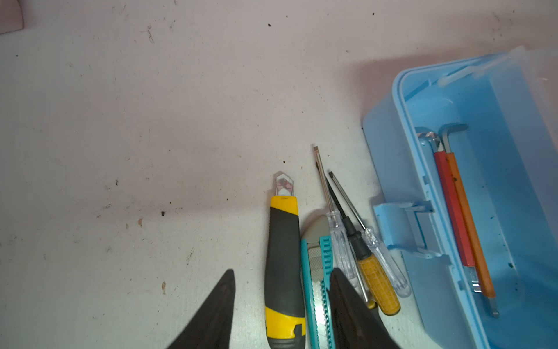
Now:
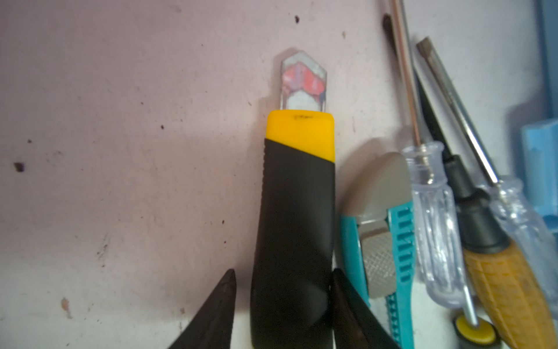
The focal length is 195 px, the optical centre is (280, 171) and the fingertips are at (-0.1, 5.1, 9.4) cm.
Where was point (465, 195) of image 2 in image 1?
[352, 233]
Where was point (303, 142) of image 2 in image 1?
[285, 207]
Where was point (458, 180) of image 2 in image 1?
[348, 226]
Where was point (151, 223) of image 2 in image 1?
[215, 242]
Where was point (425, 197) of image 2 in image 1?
[335, 233]
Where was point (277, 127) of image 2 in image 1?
[274, 202]
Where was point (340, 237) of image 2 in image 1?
[300, 249]
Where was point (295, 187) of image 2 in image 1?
[282, 226]
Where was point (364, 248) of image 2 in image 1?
[309, 254]
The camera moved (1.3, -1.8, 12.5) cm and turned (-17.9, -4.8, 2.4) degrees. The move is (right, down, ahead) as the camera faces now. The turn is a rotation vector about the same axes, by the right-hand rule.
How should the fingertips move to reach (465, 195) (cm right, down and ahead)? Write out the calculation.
In image 1: (352, 233)
Lens distortion: small
Without the rotation = (352, 233) rotated by (17.9, 4.8, -2.4) degrees = (369, 168)
Disparity in x = 369 - 465 = -96 px
Pixels from centre = 369 - 280 = 89 px
Depth = (focal length × move right - pixels from centre × move ahead) / disparity = (195 × 1.3 - 89 × 12.5) / (-96) = (253.5 - 1112.5) / (-96) = -859 / (-96) = 8.9 cm
Right of the camera = (x - centre x) × depth / focal length = (465 - 280) × 8.9 / 195 = 8.4 cm
Down from the camera = (y - centre y) × depth / focal length = (195 - 171) × 8.9 / 195 = 1.1 cm
From the fingertips = (right, down, depth) - fingertips = (8.4, 1.1, 8.9) - (-0.1, 5.1, 9.4) = (8.5, -4.0, -0.5) cm
Between the fingers? no
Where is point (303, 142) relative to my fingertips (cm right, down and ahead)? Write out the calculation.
In image 1: (285, 207)
Lens distortion: small
Without the rotation = (285, 207) rotated by (17.9, 4.8, -2.4) degrees = (302, 145)
Disparity in y = 145 - 142 = 3 px, too small to triangulate
Depth by eye ≈ 7.7 cm
Right of the camera = (x - centre x) × depth / focal length = (303 - 280) × 7.7 / 195 = 0.9 cm
Down from the camera = (y - centre y) × depth / focal length = (142 - 171) × 7.7 / 195 = -1.1 cm
From the fingertips = (right, down, depth) - fingertips = (0.9, -1.1, 7.7) - (-0.1, 5.1, 9.4) = (1.0, -6.2, -1.7) cm
Between the fingers? no
